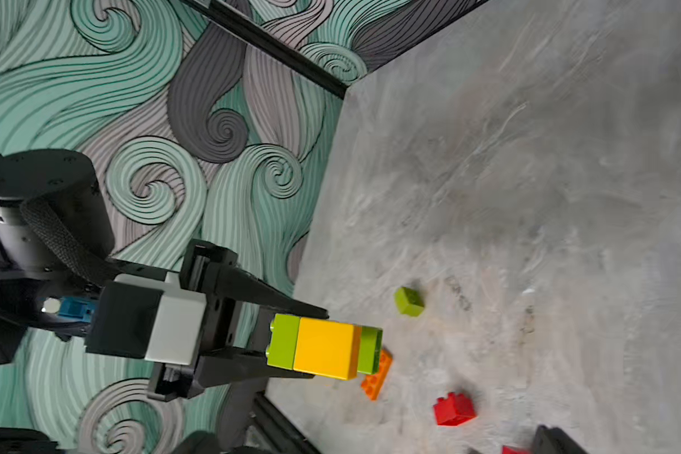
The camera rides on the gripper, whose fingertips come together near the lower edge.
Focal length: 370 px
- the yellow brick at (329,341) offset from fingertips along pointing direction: 0.128 metres
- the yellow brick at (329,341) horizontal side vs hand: left
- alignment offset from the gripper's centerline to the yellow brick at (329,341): left by 0.026 metres; down by 0.080 metres
